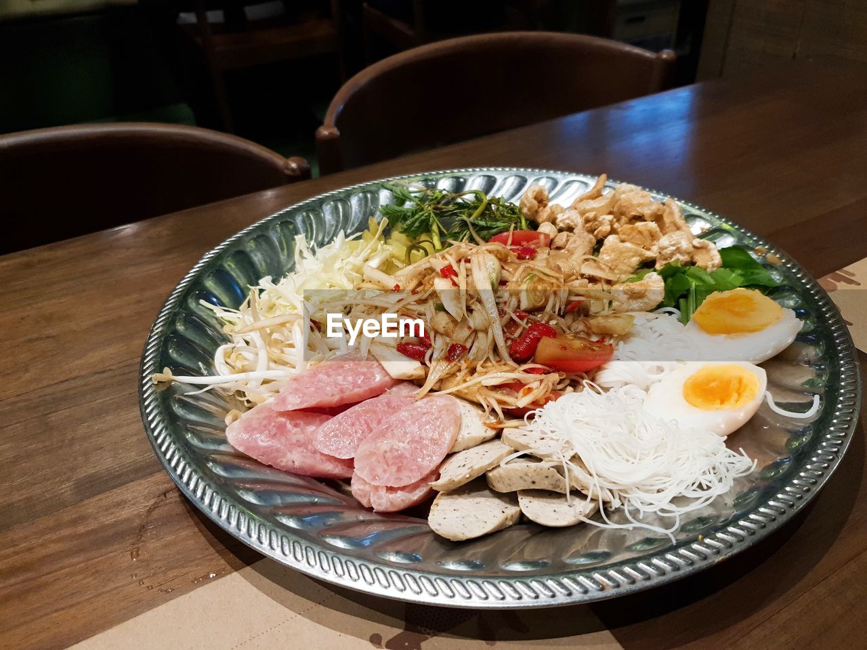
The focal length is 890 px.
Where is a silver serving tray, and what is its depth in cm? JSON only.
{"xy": [509, 552], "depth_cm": 38.5}
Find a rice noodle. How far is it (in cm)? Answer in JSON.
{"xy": [635, 456], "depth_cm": 42.5}
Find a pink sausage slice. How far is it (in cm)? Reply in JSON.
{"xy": [334, 383], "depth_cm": 46.7}
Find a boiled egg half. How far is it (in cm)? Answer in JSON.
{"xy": [708, 395], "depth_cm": 44.9}
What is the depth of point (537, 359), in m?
0.50
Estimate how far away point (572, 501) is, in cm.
40.6
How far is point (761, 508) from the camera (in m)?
0.38
